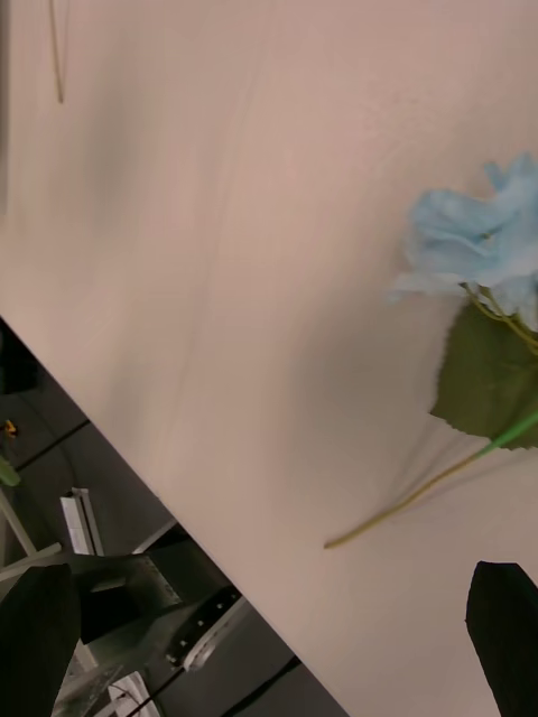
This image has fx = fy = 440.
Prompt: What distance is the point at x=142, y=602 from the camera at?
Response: ~595 mm

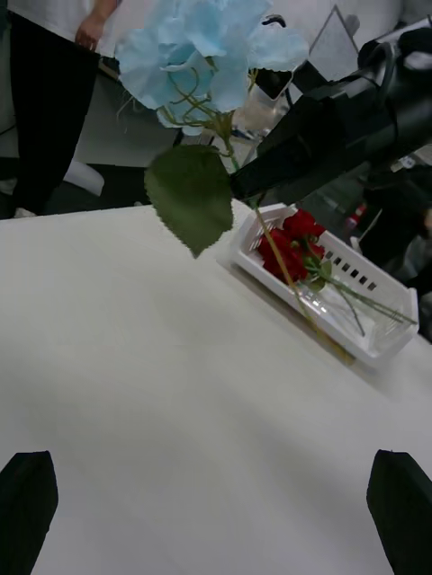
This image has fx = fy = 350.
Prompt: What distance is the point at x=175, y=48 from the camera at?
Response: ~224 mm

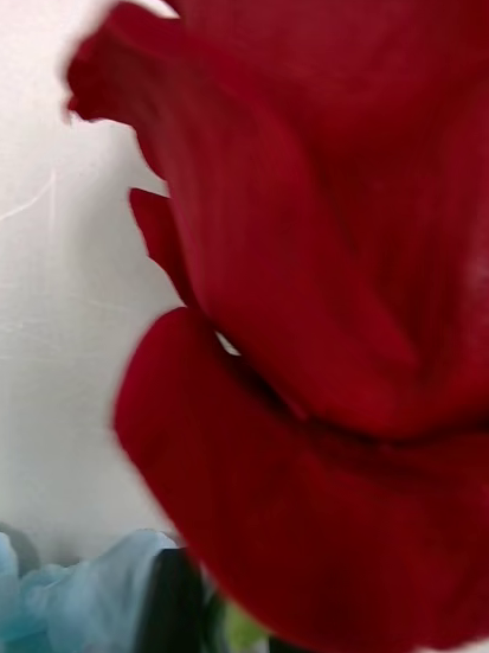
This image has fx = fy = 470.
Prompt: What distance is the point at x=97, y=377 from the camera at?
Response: ~99 mm

